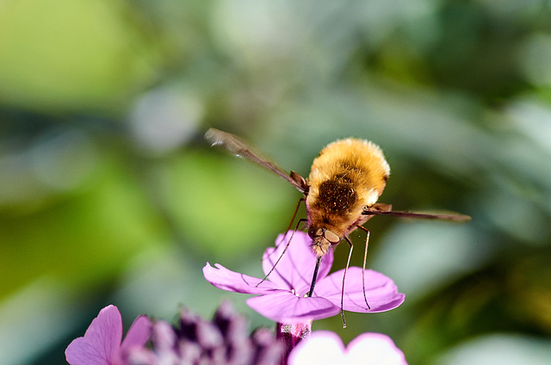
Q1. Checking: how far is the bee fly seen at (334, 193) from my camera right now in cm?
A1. Maybe 7.5 cm.

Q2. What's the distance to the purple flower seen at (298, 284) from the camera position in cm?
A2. Its depth is about 7.9 cm.

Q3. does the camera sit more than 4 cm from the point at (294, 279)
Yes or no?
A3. Yes.

